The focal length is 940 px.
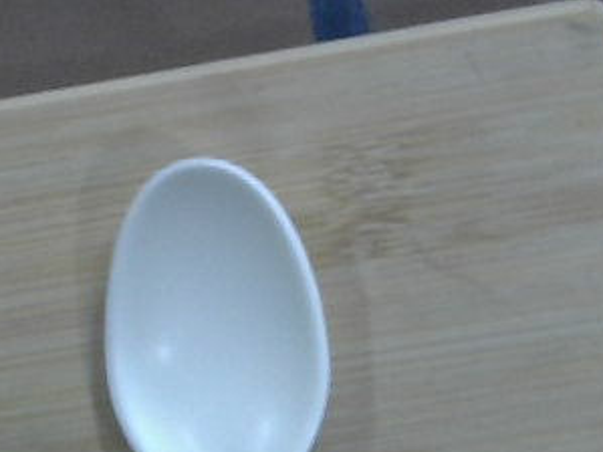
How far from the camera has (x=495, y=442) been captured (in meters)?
0.154

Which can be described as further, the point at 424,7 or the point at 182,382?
the point at 424,7

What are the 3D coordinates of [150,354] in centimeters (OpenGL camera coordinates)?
(-2.2, -1.9, -13.8)

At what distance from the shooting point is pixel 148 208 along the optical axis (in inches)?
5.27

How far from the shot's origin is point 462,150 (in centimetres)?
15.1

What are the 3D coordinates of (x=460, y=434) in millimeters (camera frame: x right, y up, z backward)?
(25, -33, -153)

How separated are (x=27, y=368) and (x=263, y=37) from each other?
0.069m

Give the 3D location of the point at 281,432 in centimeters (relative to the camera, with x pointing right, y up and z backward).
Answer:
(-0.3, -3.0, -13.8)

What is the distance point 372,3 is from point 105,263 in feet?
0.211

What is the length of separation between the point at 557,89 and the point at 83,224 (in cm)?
7.7

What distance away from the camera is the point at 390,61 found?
0.488 ft

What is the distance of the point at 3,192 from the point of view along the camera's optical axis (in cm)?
14.4

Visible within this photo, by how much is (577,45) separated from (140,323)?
0.080 meters

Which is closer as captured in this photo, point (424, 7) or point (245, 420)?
point (245, 420)

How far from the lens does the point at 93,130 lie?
0.145 meters

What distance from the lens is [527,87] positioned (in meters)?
0.151

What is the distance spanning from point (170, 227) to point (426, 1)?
0.209ft

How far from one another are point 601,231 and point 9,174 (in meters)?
0.093

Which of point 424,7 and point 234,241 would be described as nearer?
point 234,241

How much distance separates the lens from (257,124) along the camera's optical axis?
14.7cm

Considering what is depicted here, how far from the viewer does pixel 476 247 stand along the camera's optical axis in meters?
0.152
